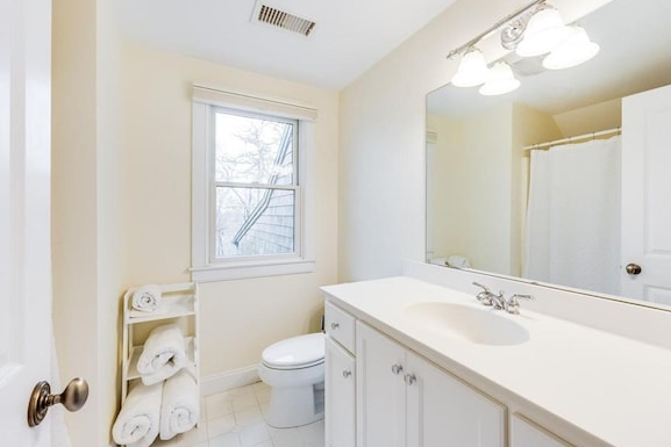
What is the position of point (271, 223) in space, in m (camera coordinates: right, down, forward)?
(-0.53, 0.00, 2.36)

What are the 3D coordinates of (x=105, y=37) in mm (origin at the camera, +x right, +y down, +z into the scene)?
(-1062, -859, 1296)

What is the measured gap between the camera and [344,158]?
2393 millimetres

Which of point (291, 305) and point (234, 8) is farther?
point (291, 305)

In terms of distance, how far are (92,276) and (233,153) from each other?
4.15ft

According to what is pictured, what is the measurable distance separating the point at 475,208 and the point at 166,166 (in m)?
1.90

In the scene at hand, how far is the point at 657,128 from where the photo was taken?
2.86ft

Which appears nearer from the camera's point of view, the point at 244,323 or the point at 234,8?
the point at 234,8

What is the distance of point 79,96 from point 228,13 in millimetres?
865

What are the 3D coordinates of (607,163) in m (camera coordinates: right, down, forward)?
(0.93, -0.21, 0.98)

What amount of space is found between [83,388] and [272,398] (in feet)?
4.67

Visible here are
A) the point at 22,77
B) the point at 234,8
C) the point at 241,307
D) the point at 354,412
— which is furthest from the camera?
the point at 241,307

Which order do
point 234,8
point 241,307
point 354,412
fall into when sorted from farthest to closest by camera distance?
point 241,307 > point 234,8 > point 354,412

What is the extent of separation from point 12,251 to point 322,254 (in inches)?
81.7

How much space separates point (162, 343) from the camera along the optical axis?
1.63 m

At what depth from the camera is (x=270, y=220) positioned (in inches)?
92.8

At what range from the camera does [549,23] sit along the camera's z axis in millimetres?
992

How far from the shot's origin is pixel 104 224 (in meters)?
1.27

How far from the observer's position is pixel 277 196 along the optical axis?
236 centimetres

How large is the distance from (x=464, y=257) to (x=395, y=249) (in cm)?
49

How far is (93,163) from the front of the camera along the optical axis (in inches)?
45.8

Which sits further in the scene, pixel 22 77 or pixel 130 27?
pixel 130 27

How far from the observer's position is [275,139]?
2.34m
